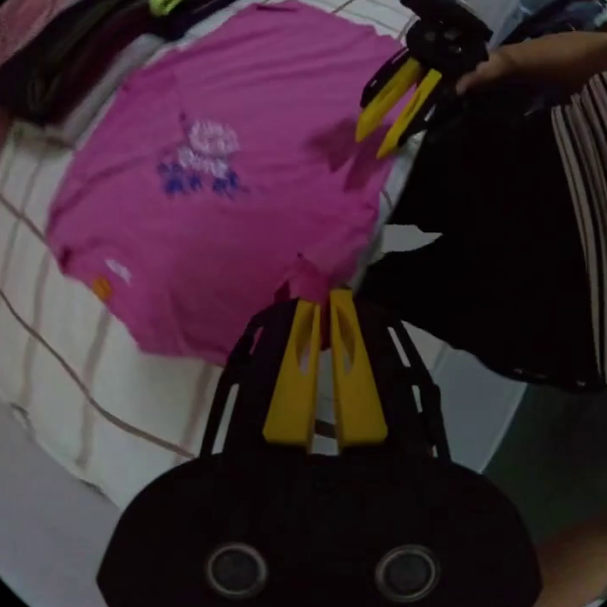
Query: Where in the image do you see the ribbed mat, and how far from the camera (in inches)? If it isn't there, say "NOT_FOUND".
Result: NOT_FOUND
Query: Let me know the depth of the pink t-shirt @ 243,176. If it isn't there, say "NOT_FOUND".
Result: Approximately 13.1 inches.
